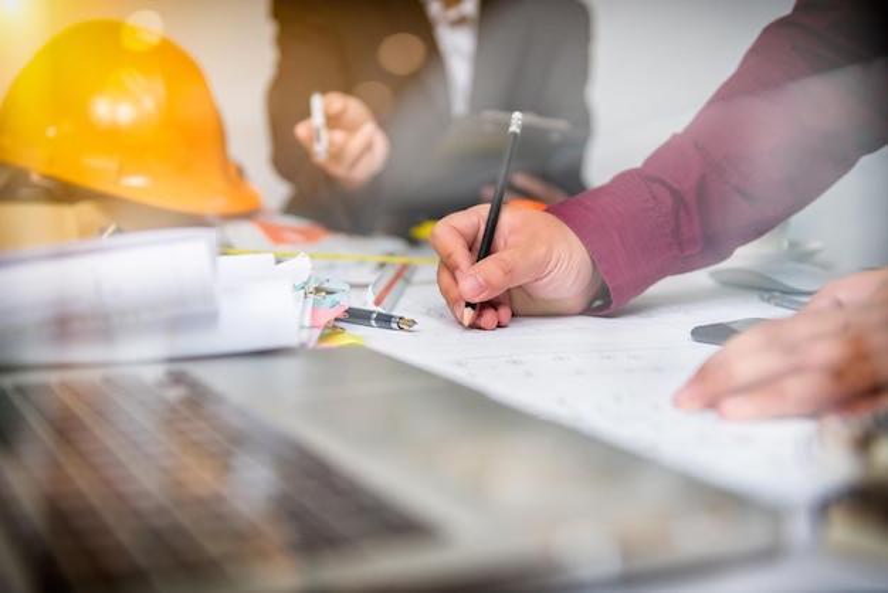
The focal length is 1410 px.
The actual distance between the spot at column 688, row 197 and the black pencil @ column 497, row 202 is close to 166 millimetres.
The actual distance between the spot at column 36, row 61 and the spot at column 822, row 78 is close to 655 millimetres.
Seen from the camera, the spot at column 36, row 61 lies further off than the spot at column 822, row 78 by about 177 millimetres.
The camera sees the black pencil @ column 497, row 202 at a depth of 969 millimetres.
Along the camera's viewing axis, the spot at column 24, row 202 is 1161 millimetres out.
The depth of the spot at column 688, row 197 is 1048 millimetres.
